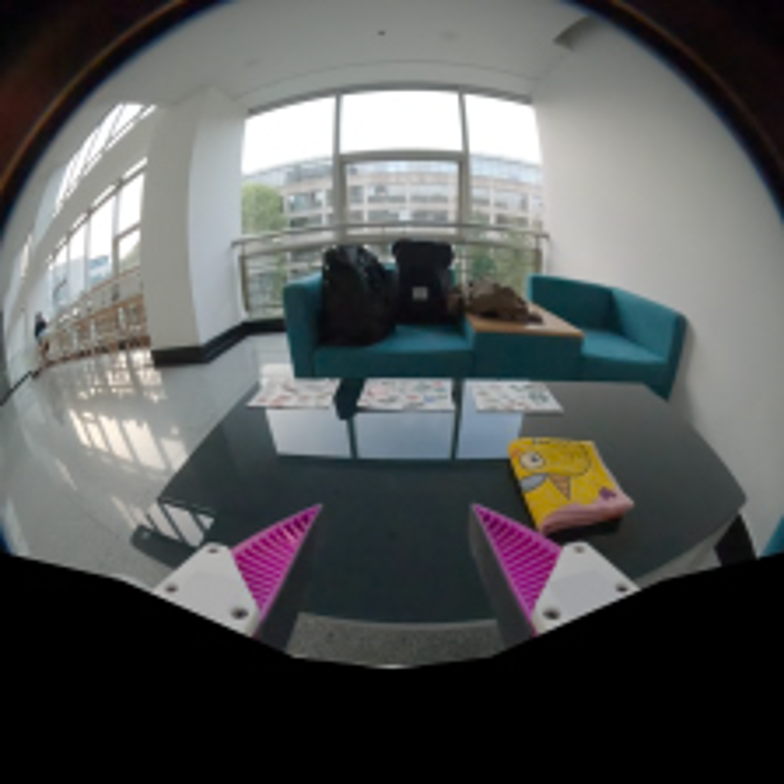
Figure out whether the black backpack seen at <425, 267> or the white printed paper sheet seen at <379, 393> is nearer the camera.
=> white printed paper sheet
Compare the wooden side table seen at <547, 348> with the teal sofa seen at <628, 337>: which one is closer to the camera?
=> wooden side table
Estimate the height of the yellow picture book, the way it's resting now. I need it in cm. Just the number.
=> 3.7
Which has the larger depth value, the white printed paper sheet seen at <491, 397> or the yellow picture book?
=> white printed paper sheet
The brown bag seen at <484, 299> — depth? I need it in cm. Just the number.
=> 112.1
